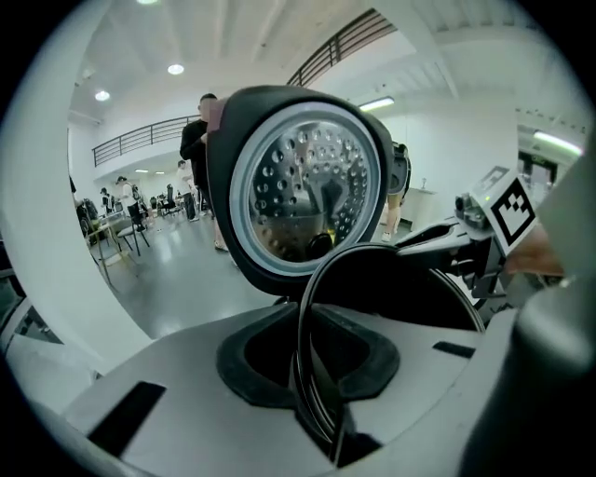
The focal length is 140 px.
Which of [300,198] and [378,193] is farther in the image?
[378,193]

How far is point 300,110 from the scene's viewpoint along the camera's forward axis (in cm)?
10.7

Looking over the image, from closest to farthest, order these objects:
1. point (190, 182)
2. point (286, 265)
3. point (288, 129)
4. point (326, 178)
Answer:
point (288, 129)
point (326, 178)
point (286, 265)
point (190, 182)

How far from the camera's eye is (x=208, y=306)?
1122 mm

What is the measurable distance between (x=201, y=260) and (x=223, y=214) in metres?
2.110

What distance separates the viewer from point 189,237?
7.595 ft

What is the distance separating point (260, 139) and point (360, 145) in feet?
0.442

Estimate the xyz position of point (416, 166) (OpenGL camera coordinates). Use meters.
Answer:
(2.139, 1.307, -2.018)

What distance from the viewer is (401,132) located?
201.8 cm

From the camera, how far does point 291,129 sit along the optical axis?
4.57 inches

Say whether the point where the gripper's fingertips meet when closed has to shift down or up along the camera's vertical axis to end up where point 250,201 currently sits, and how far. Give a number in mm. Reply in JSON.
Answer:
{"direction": "up", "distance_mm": 88}

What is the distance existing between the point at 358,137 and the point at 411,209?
2826 millimetres

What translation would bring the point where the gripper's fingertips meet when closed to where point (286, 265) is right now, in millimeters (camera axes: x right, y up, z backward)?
(-30, 12, -89)

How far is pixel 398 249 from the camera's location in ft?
0.513

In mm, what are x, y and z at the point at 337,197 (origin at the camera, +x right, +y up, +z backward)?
(51, 56, -192)

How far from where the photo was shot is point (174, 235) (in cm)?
238.5

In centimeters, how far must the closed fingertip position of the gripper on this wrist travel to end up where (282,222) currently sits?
9.6

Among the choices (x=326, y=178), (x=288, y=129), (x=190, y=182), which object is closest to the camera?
(x=288, y=129)

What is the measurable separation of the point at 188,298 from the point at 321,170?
1715 millimetres

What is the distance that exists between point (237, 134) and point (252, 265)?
0.134 m

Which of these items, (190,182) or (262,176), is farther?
(190,182)

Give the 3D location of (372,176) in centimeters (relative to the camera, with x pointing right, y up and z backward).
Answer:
(11.4, 9.6, -20.1)

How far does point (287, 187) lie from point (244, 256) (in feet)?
0.294

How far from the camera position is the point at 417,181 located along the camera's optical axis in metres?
2.086

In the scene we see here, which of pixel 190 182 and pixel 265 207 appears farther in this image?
pixel 190 182

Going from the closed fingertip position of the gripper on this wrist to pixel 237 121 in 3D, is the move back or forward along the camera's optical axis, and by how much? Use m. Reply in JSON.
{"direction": "back", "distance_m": 0.024}

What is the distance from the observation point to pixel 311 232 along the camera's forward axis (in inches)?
7.82
